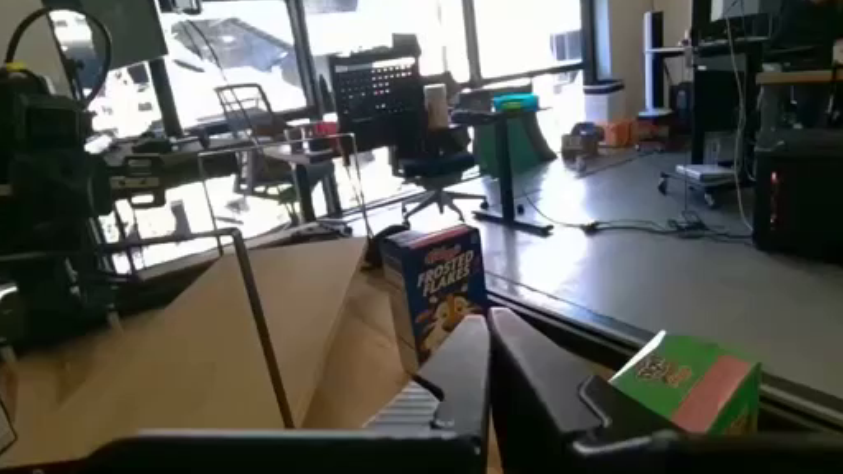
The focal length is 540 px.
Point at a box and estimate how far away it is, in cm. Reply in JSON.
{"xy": [433, 260], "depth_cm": 41.6}
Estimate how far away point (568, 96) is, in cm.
513.0
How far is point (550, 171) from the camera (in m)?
4.546
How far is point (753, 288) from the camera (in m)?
2.314
